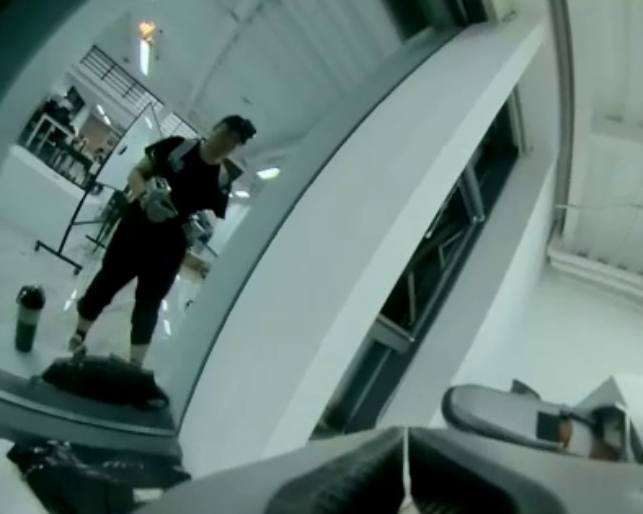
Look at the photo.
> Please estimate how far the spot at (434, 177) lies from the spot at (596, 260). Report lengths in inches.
108.7 in
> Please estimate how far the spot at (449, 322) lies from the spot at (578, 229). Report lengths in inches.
75.7 in
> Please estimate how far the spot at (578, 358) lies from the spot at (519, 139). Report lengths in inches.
77.4 in
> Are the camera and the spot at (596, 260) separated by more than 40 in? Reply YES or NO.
YES
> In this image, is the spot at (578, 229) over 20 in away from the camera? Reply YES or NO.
YES
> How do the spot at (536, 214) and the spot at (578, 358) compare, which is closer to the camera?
The spot at (536, 214)
